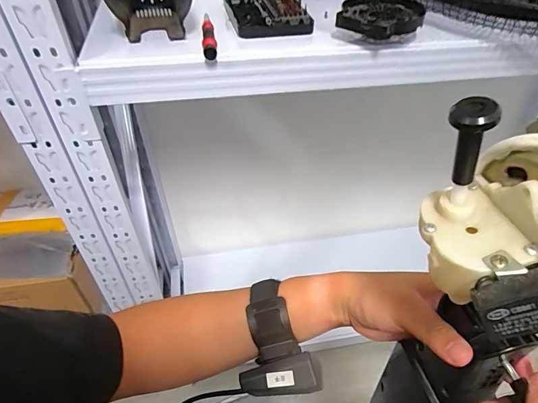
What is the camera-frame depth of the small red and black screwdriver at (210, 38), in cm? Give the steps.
Edge pixels: (207, 14), (207, 62)
True size parallel to the image plane ≈ 6.4 cm
Size in the image = 62 − 14 = 48 px
Focal length ≈ 390 px
Depth = focal length × true size / size in the image = 390 × 6.4 / 48 = 52.0 cm
